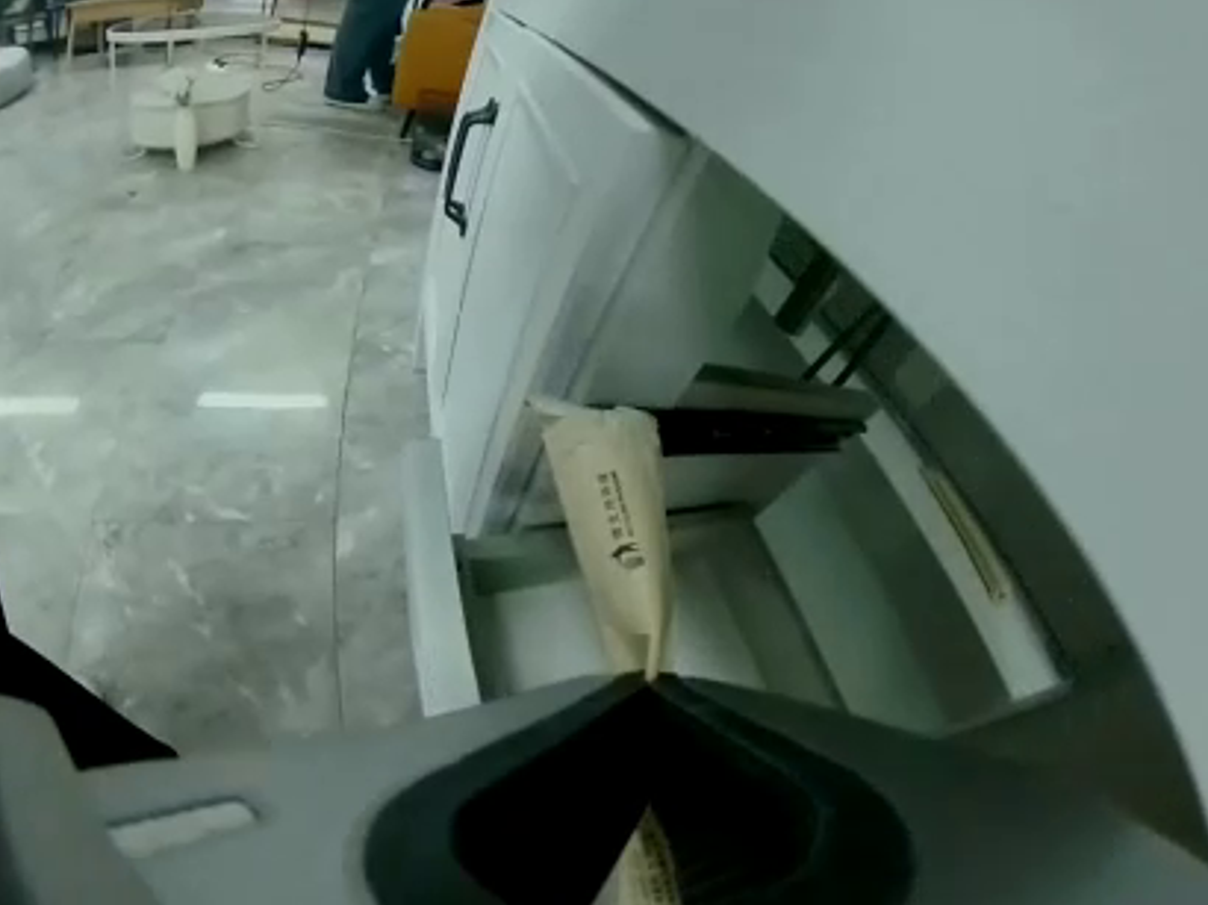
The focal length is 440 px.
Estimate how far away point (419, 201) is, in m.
1.218
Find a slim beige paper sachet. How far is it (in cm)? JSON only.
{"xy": [608, 523], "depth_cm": 11.6}
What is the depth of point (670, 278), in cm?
14.8
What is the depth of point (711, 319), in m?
0.173
